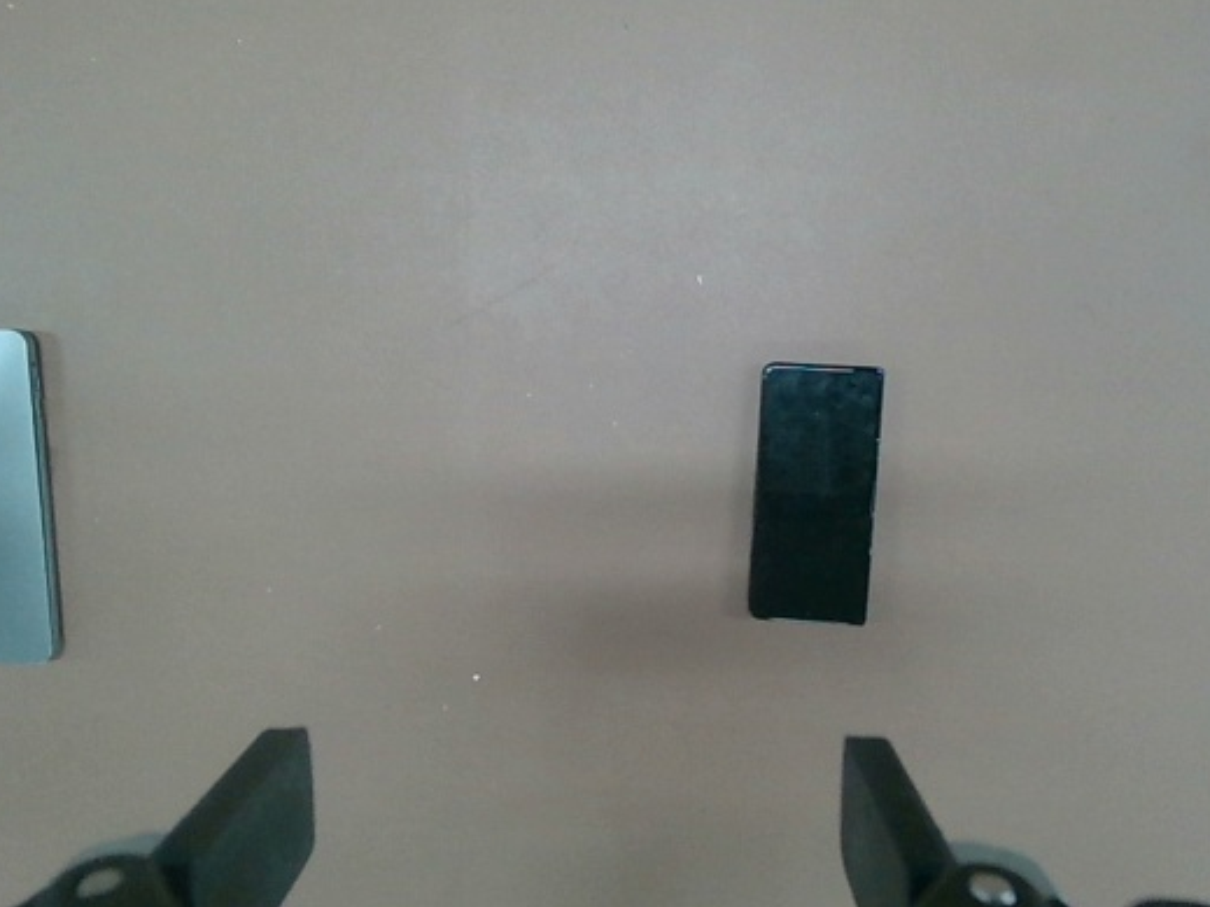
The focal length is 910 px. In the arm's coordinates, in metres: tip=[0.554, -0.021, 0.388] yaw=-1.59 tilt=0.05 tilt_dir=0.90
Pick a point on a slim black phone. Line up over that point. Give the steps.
Slim black phone: at (817, 411)
Spot straight below the gripper: (648, 471)
Gap right in the image ≈ 0.102 m
Gap up in the image ≈ 0.036 m
Image right, in the arm's axes = (cos(yaw), sin(yaw)) = (cos(-1.59), sin(-1.59)) = (-0.019, -1.000)
Image up, in the arm's axes = (-sin(yaw), cos(yaw)) = (1.000, -0.019)
Move = gap right × image right + gap up × image up = 0.102 × (-0.019, -1.000) + 0.036 × (1.000, -0.019) = (0.034, -0.103) m
New position = tip + move = (0.554, -0.021) + (0.034, -0.103) = (0.588, -0.124) m
Distance to move = √(0.034² + (-0.103)²) = 0.108 m
Lined up already (within 0.02 m)? 0.108 ≥ 0.02, so no
